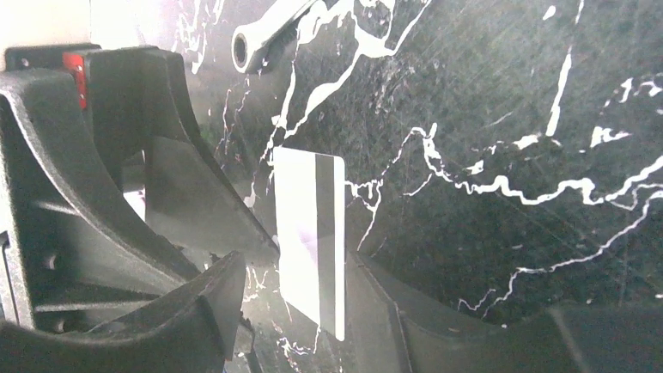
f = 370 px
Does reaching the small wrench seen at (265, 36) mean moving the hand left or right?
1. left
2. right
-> 1. left
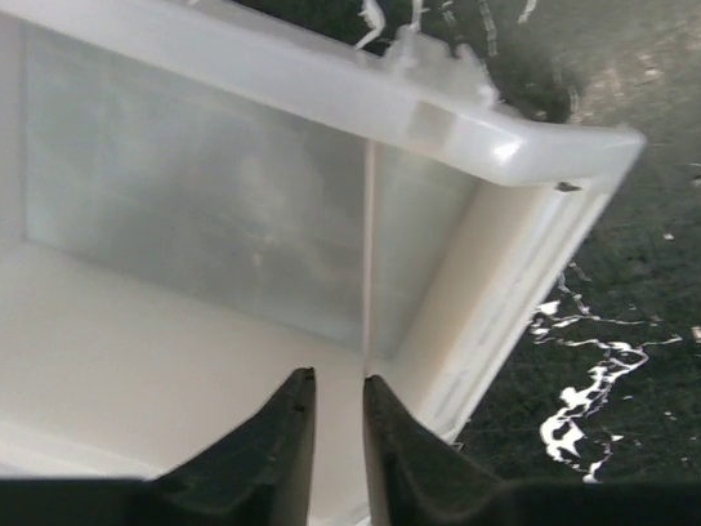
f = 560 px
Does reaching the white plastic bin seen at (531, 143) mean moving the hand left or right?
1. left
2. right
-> 2. right
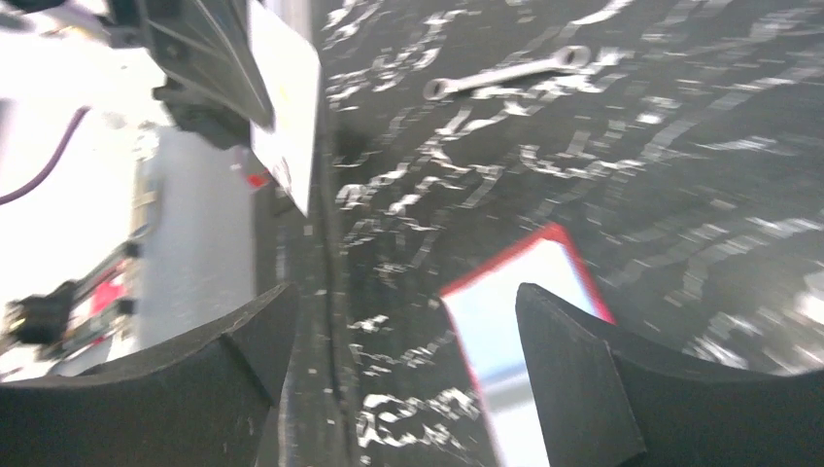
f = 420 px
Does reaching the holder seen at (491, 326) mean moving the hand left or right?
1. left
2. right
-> 2. right
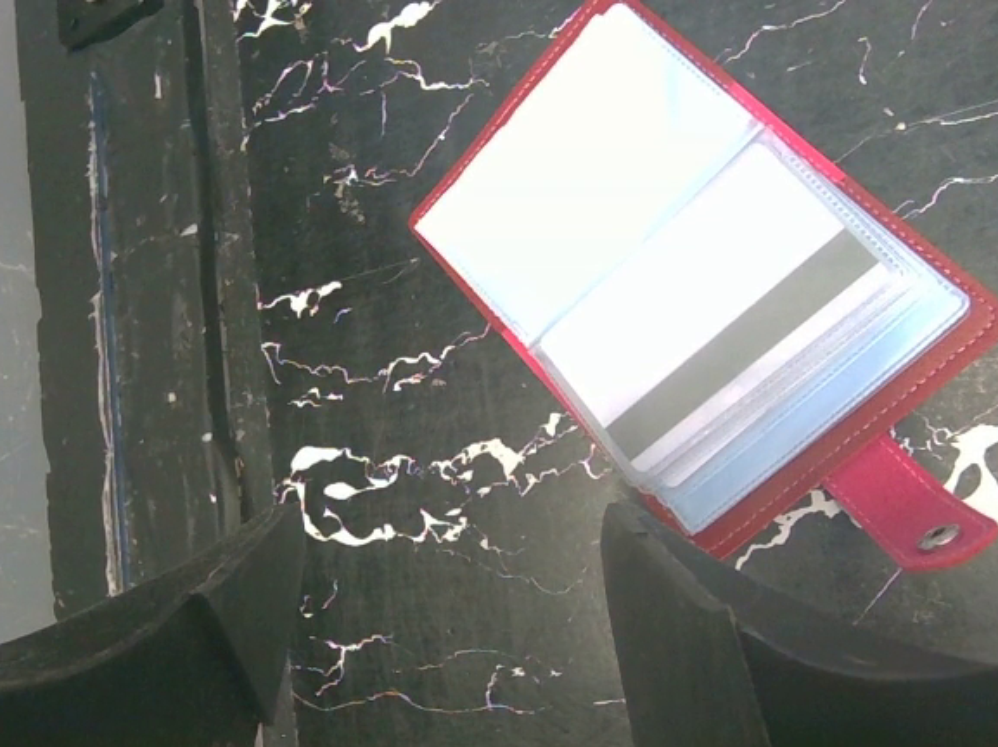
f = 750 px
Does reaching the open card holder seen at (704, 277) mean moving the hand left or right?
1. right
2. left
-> 1. right
